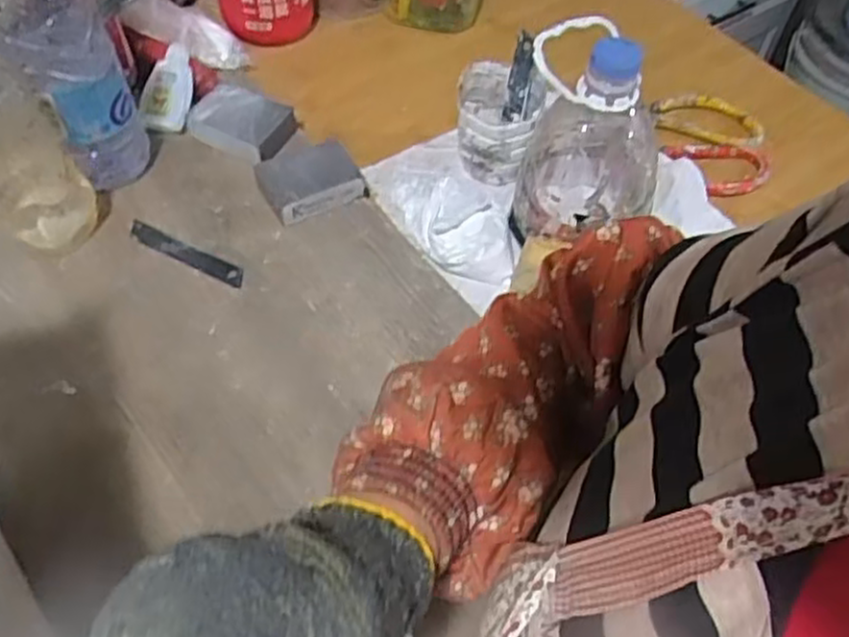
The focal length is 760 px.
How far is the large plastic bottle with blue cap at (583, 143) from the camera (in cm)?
55.4
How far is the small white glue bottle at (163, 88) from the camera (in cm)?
61.3
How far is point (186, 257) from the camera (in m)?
0.549
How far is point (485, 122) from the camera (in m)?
0.577
